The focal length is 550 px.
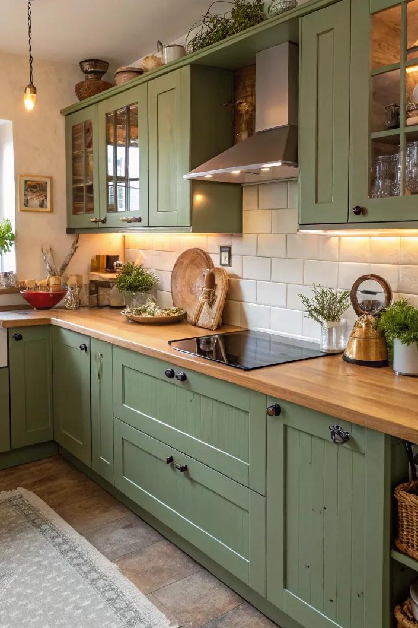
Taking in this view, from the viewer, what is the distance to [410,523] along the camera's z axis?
1522 millimetres

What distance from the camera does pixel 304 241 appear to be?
2.55m

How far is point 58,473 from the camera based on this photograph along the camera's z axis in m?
3.29

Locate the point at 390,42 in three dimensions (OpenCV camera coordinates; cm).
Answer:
(60, -90, 176)

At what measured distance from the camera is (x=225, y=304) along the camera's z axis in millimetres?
3028

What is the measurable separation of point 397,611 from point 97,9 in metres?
3.03

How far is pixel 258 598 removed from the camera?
2.10 meters

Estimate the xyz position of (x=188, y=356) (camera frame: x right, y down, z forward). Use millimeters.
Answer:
(-85, 170, 2259)

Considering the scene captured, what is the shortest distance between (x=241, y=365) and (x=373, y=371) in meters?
0.48

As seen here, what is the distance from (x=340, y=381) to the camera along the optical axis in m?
1.85

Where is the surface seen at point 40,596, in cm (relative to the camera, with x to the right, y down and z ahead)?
(-65, 108, 220)

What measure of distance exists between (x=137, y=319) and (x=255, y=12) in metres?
1.66

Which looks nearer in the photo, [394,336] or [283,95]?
[394,336]

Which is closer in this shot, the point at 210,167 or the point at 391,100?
the point at 391,100

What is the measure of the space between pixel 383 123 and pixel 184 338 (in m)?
1.32

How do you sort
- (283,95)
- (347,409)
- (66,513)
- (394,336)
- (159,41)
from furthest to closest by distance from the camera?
1. (159,41)
2. (66,513)
3. (283,95)
4. (394,336)
5. (347,409)

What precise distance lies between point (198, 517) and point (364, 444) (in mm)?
979

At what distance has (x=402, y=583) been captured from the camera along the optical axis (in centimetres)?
164

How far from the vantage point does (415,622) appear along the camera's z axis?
1.57 meters

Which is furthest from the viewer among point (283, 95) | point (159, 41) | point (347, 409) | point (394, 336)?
point (159, 41)

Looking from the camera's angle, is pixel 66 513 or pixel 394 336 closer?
pixel 394 336

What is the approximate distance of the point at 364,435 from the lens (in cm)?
156

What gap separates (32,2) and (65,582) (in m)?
2.80
